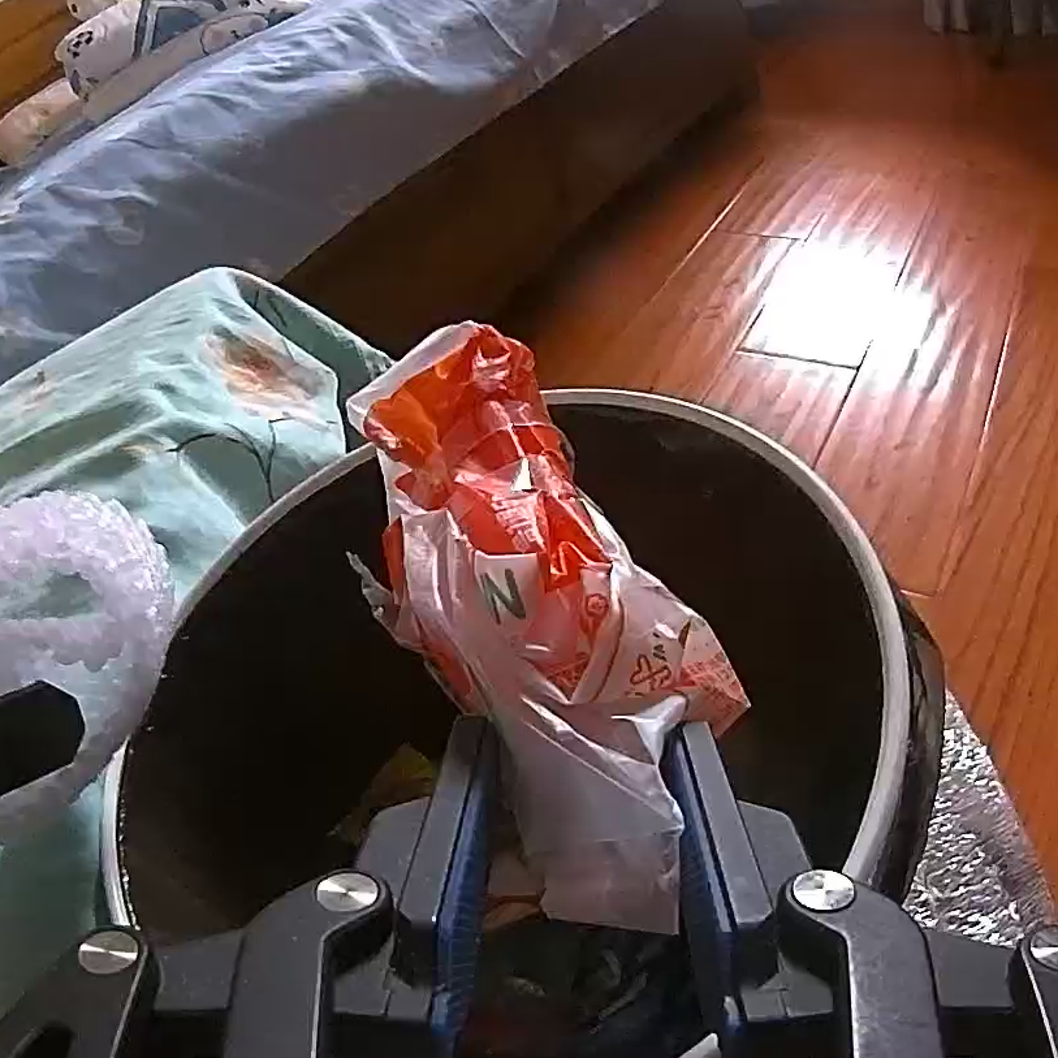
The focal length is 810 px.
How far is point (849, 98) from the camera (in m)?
1.475
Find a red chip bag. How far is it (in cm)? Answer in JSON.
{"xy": [525, 601], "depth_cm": 11.7}
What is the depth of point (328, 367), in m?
0.419
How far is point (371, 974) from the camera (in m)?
0.071
